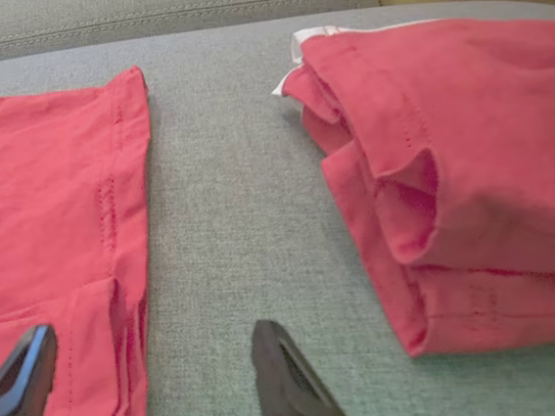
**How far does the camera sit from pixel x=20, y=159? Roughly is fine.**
193 mm

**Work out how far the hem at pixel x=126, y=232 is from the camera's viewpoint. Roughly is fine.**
157 mm

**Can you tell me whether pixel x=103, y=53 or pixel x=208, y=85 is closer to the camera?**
Pixel x=208, y=85

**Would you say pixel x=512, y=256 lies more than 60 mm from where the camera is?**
Yes

